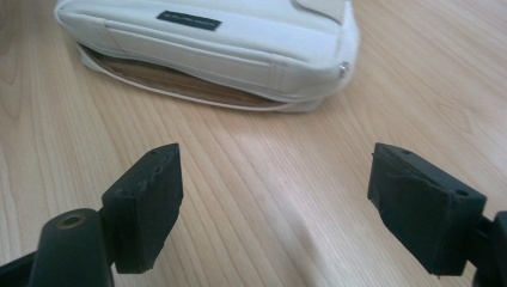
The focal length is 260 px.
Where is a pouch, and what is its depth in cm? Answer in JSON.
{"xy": [221, 41], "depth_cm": 16.4}
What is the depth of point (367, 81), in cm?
21.1
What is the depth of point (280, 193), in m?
0.17
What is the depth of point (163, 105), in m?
0.20
